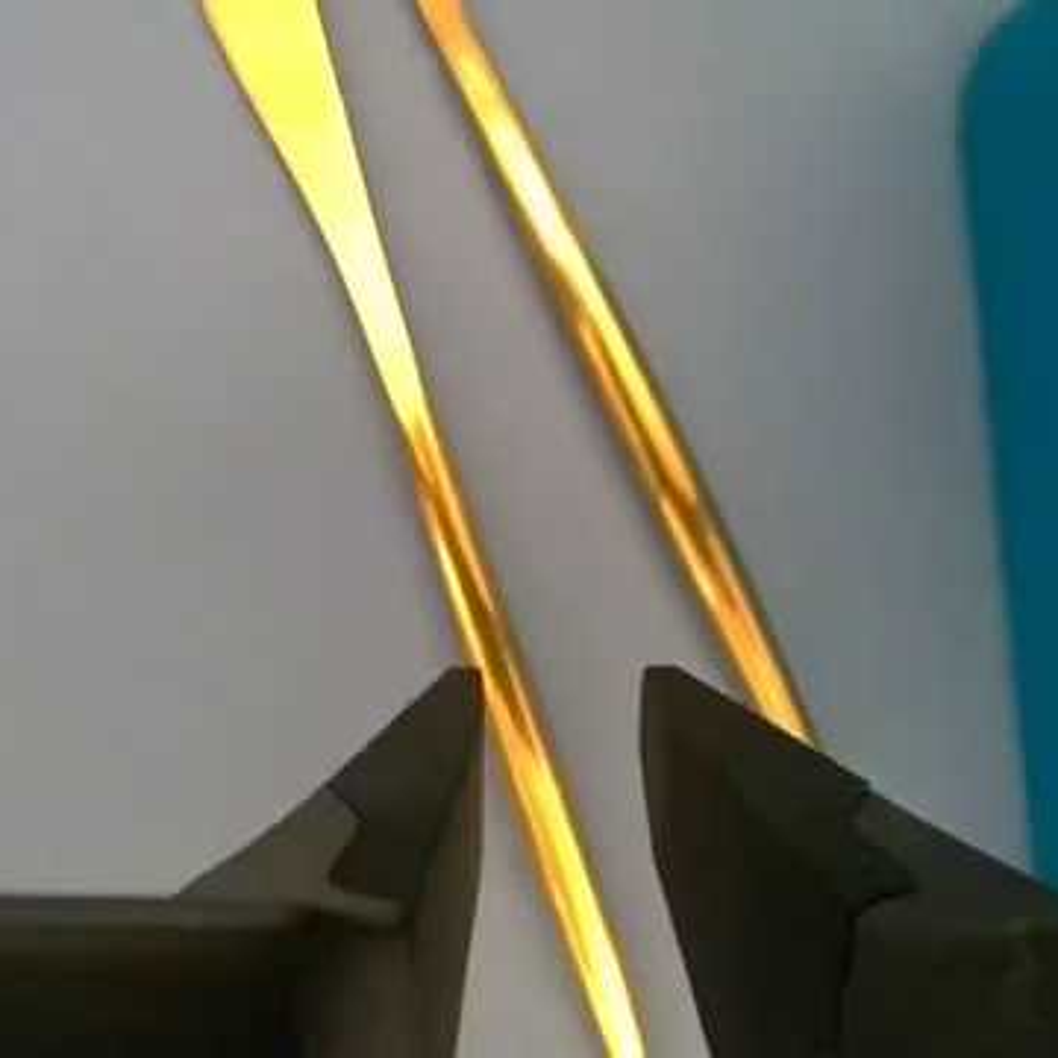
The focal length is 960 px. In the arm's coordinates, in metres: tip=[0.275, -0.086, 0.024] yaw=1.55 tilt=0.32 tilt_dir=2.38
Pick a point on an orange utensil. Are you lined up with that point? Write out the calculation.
Orange utensil: at (424, 454)
Spot straight below the gripper: (491, 644)
Gap right in the picture ≈ -0.010 m
Gap up in the picture ≈ 0.028 m
Picture right, in the arm's axes = (cos(yaw), sin(yaw)) = (cos(1.55), sin(1.55)) = (0.021, 1.000)
Picture up, in the arm's axes = (-sin(yaw), cos(yaw)) = (-1.000, 0.021)
Move = gap right × picture right + gap up × picture up = -0.010 × (0.021, 1.000) + 0.028 × (-1.000, 0.021) = (-0.028, -0.009) m
New position = tip + move = (0.275, -0.086) + (-0.028, -0.009) = (0.247, -0.095) m
Distance to move = √((-0.028)² + (-0.009)²) = 0.029 m
Lined up (within 0.02 m)? 0.029 ≥ 0.02, so no
